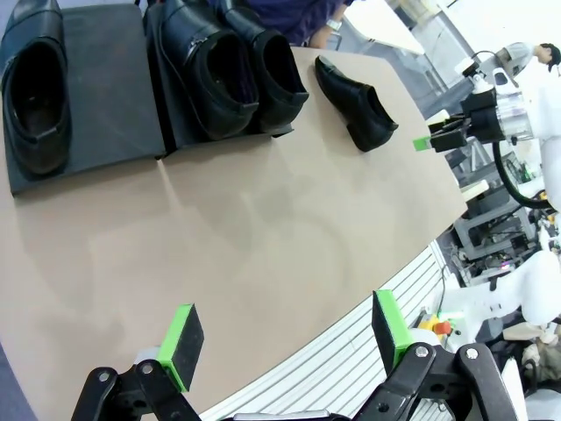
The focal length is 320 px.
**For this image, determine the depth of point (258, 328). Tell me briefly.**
In this image, the depth of point (258, 328) is roughly 45.0cm.

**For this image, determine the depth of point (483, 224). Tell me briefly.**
In this image, the depth of point (483, 224) is roughly 242.1cm.

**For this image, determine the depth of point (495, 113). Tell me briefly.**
In this image, the depth of point (495, 113) is roughly 41.5cm.

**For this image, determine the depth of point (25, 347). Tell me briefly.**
In this image, the depth of point (25, 347) is roughly 27.1cm.

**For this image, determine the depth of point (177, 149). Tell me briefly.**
In this image, the depth of point (177, 149) is roughly 41.4cm.

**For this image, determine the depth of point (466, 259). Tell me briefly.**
In this image, the depth of point (466, 259) is roughly 250.3cm.

